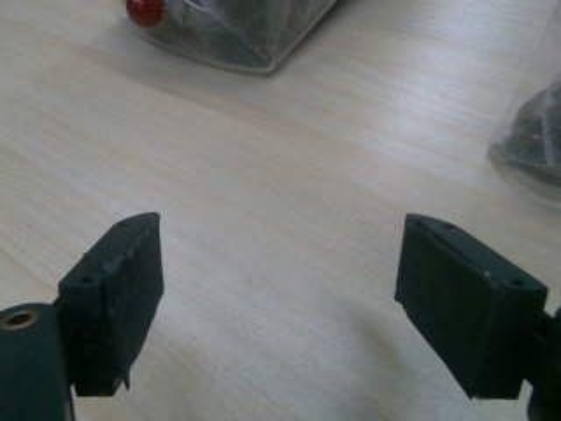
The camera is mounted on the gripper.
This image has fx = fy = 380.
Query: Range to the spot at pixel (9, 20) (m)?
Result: approx. 0.235 m
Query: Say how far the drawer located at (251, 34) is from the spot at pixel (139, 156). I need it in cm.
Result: approx. 7.6 cm
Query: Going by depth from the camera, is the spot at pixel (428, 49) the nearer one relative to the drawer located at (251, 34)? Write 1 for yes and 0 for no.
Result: 0
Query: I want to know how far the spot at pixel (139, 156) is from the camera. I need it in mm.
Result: approx. 162 mm
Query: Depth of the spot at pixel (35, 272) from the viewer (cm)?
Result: approx. 12.7 cm
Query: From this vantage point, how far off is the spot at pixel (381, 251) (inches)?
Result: approx. 5.4 in
